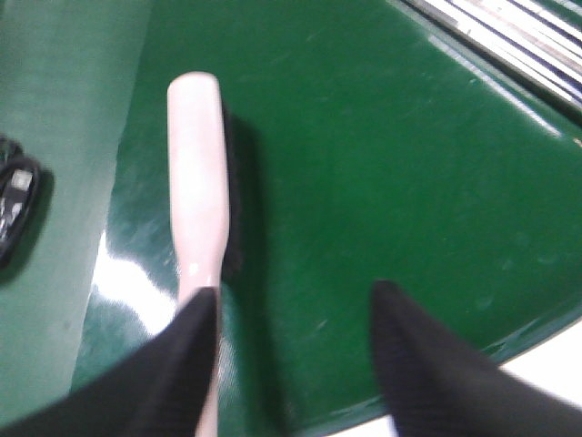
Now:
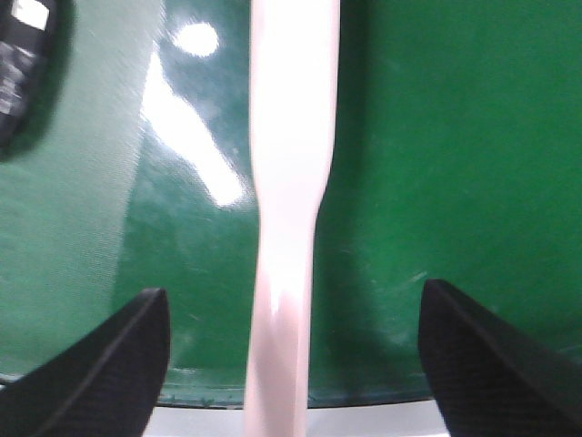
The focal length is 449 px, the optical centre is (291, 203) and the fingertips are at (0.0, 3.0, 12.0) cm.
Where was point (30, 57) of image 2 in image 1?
[17, 208]
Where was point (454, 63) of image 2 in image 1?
[317, 171]
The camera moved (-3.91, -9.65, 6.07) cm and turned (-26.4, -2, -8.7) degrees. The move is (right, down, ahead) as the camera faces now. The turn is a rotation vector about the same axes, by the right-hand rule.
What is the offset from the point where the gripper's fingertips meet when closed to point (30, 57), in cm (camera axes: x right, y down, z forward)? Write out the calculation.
In image 1: (17, 208)
Lens distortion: small
With the camera's turn undone = (17, 208) rotated by (26.4, 2, 8.7) degrees = (23, -59)
Parallax in y = -59 − 57 = -116 px
Pixels from centre = -59 − 203 = -262 px
Depth = (focal length × move down − pixels from centre × move ahead) / parallax = (449 × (-9.65) − (-262) × 6.07) / (-116) = (-4332.85 − (-1590.34)) / (-116) = -2742.51 / (-116) = 23.6 cm
Right of the camera = (x − centre x) × depth / focal length = (30 − 291) × 23.6 / 449 = -13.7 cm
Down from the camera = (y − centre y) × depth / focal length = (57 − 203) × 23.6 / 449 = -7.7 cm
Offset = (right, down, depth) − fingertips = (-13.7, -7.7, 23.6) − (0.0, 3.0, 12.0) = (-13.7, -10.7, 11.6) cm
Between the fingers? no
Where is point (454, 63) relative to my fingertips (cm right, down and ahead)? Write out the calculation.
In image 1: (317, 171)
Lens distortion: small
With the camera's turn undone = (317, 171) rotated by (26.4, 2, 8.7) degrees = (361, -54)
Parallax in y = -54 − 63 = -117 px
Pixels from centre = -54 − 203 = -257 px
Depth = (focal length × move down − pixels from centre × move ahead) / parallax = (449 × (-9.65) − (-257) × 6.07) / (-117) = (-4332.85 − (-1559.99)) / (-117) = -2772.86 / (-117) = 23.7 cm
Right of the camera = (x − centre x) × depth / focal length = (454 − 291) × 23.7 / 449 = 8.6 cm
Down from the camera = (y − centre y) × depth / focal length = (63 − 203) × 23.7 / 449 = -7.4 cm
Offset = (right, down, depth) − fingertips = (8.6, -7.4, 23.7) − (0.0, 3.0, 12.0) = (8.6, -10.4, 11.7) cm
Between the fingers? no
